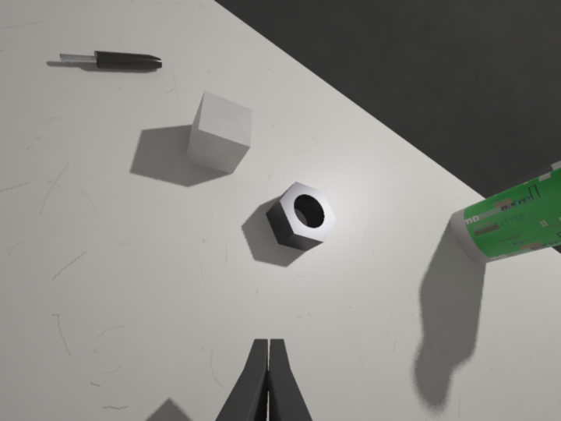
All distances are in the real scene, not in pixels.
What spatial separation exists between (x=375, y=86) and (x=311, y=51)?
0.161 m

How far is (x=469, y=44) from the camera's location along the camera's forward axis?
20.23 inches

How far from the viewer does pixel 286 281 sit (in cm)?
17.2

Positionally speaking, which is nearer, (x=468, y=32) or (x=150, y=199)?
(x=150, y=199)

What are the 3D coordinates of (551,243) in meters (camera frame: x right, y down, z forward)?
(0.243, 0.030, 0.247)

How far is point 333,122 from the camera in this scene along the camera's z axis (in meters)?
0.274

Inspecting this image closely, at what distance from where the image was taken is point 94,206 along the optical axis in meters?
0.137

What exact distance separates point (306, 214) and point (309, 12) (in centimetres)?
50.8

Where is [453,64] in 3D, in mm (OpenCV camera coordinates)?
(344, -290, 546)

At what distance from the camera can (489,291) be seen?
0.938 feet

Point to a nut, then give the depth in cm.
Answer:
[312, 212], 19.5 cm

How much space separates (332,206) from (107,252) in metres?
0.156

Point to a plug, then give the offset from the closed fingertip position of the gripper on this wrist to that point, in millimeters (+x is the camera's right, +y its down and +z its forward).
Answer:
(116, 60), offset (-96, -159, 51)

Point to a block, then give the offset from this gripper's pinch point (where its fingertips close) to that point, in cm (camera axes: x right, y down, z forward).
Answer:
(220, 133), offset (-2.9, -11.0, 3.7)

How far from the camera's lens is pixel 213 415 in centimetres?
12.5

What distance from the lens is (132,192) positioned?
0.149 meters

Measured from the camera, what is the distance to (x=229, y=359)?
0.138 meters

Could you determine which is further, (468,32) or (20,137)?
(468,32)

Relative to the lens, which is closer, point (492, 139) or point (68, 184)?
point (68, 184)

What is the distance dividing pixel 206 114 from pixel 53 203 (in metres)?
0.087
